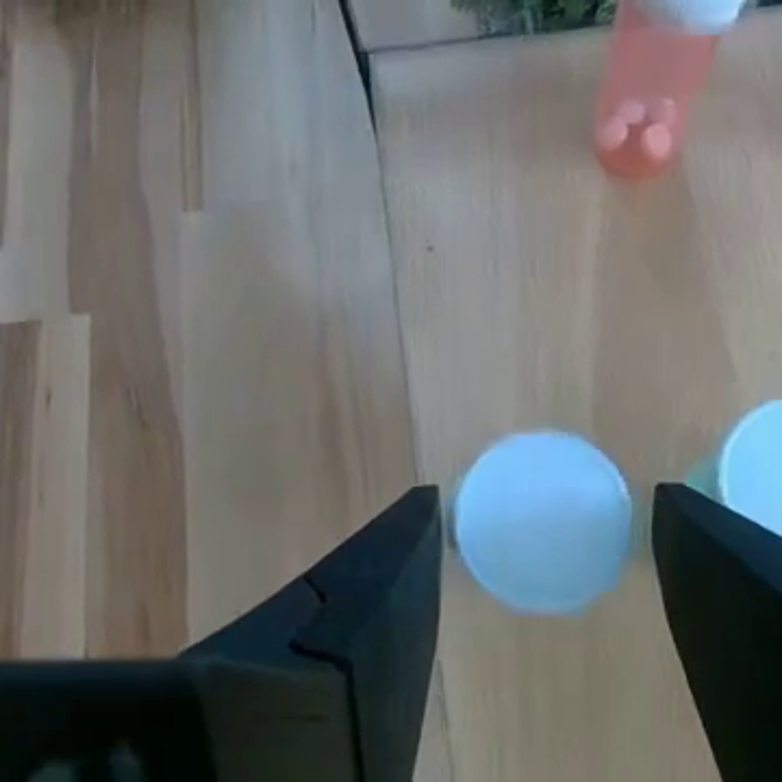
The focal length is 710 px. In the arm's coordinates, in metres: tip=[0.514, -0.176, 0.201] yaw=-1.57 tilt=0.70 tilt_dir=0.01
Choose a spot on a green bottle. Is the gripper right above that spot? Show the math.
Green bottle: pixel (541, 522)
Spot straight below the gripper: (558, 510)
Offset right in the picture ≈ -0.003 m
Offset up in the picture ≈ -0.003 m
Picture right, in the arm's axes = (cos(yaw), sin(yaw)) = (cos(-1.57), sin(-1.57)) = (0.001, -1.000)
Picture up, in the arm's axes = (-sin(yaw), cos(yaw)) = (1.000, 0.001)
Move = offset right × picture right + offset up × picture up = -0.003 × (0.001, -1.000) + (-0.003) × (1.000, 0.001) = (-0.003, 0.003) m
Goal = tip + move = (0.514, -0.176) + (-0.003, 0.003) = (0.511, -0.173) m
Length of the move = √((-0.003)² + 0.003²) = 0.004 m
Lined up (within 0.02 m)? 0.004 < 0.02, so yes
